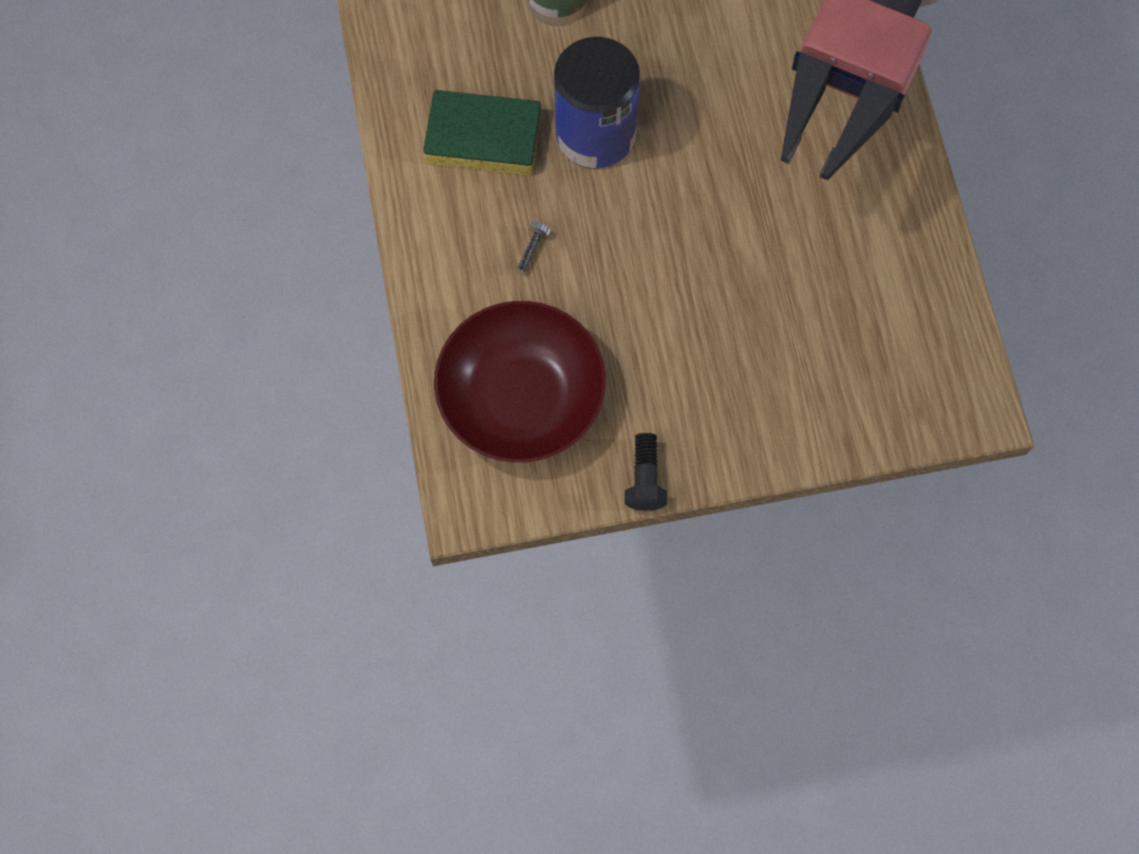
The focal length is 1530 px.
What's the depth of the spot at pixel (775, 731) in this frame? No need to be exact. Reply in plain English.
Answer:
It's 2.0 m away.
What's the camera's distance to the can located at (596, 102)? No need to be exact. Reply in plain English.
Answer:
Its depth is about 1.3 m.
The bowl located at (519, 381) is how far from the camera? No need to be exact. Reply in plain English.
Answer:
Roughly 1.3 m from the viewpoint.
How far off is the sponge located at (482, 132) from whoever took this picture? No need to be exact. Reply in plain English.
Answer:
The sponge located at (482, 132) sits about 1.4 m away.
If I'm looking through this camera, how far away is the spot at pixel (424, 730)? No need to be exact. Reply in plain English.
Answer:
2.0 m from the camera.
The spot at pixel (1114, 595) and the bolt located at (645, 476): which of them is farther from the lens? Reply in plain English.
Answer:
The farther one is the spot at pixel (1114, 595).
Tell me the distance from the viewpoint to the spot at pixel (513, 691). No need to be exact. Reply in plain English.
Answer:
I'd estimate 2.0 m.
What is the distance between the camera and the spot at pixel (436, 126)? No need to be exact. Reply in plain English.
Answer:
Maybe 1.4 m.
